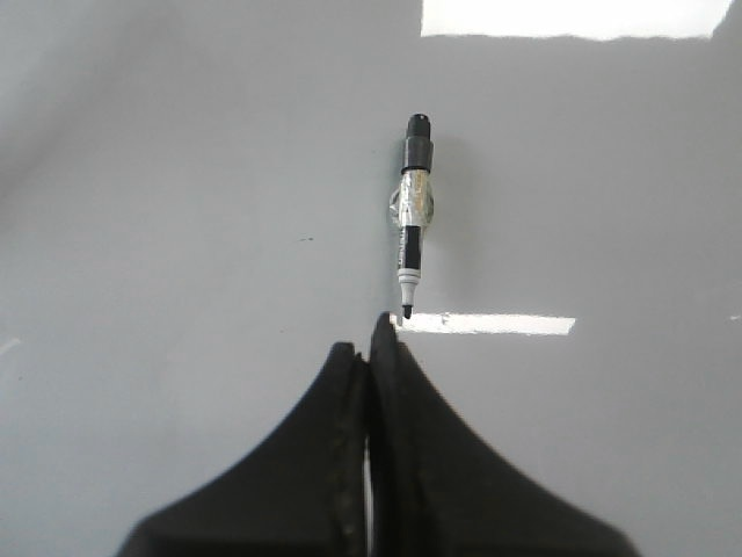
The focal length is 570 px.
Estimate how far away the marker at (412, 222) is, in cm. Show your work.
Physical size ~ 12.7 cm
Edges: (412, 115), (412, 305)
Size in pixels = 305 - 115 = 190 px
Depth = focal length * physical size / size in pixels = 570 * 12.7 / 190 = 38.1 cm
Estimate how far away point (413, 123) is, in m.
0.38
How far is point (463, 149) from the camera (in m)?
0.40
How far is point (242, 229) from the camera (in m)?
0.38
